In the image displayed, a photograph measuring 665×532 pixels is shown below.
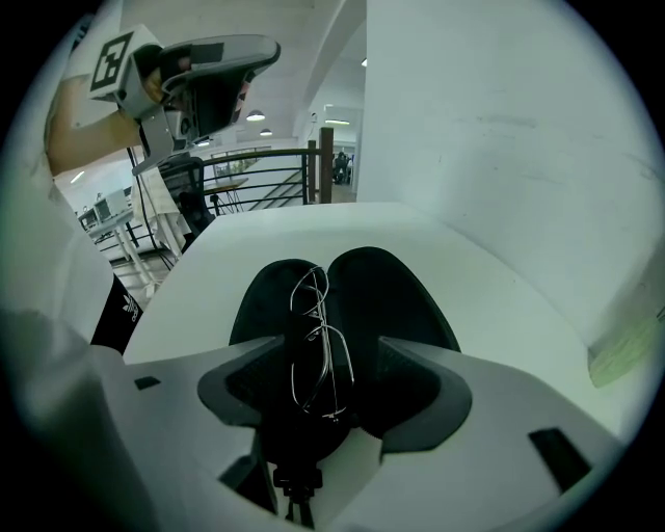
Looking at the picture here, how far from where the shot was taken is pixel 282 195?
1.938 metres

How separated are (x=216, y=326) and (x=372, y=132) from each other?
2.910 feet

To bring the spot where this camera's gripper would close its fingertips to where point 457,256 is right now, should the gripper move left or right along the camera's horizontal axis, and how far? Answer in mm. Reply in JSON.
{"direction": "right", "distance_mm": 222}

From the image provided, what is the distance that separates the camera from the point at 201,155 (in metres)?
4.009

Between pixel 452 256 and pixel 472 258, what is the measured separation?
0.043m

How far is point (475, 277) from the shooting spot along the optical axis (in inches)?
6.97

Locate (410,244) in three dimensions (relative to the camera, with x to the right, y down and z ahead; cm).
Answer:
(13.6, -3.2, 25.3)

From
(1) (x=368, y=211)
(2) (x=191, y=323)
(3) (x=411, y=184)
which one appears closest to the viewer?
(2) (x=191, y=323)

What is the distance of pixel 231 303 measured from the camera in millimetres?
146

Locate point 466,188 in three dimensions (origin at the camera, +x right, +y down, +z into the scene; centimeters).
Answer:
(31.9, -17.7, 28.5)

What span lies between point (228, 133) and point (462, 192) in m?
6.968

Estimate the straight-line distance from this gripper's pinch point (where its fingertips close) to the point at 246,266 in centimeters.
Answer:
15.0

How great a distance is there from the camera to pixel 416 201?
459mm

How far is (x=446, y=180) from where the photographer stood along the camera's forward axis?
1.093 ft

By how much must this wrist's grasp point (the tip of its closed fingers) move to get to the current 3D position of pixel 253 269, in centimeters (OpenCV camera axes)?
(-9.6, -4.4, 8.6)

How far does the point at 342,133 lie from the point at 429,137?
521.5cm

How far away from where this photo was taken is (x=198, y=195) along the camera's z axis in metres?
0.938

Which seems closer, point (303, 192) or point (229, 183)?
point (229, 183)

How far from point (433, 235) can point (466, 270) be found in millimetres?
121

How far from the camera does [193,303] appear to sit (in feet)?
0.458

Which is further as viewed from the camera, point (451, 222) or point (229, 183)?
point (229, 183)

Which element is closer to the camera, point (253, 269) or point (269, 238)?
point (253, 269)

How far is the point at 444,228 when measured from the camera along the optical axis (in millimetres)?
331

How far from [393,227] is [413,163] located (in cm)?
31.1

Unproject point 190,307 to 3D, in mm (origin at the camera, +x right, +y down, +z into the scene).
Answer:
(-156, 49, 135)

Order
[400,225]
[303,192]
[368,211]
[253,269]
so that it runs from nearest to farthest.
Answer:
[253,269] < [400,225] < [368,211] < [303,192]
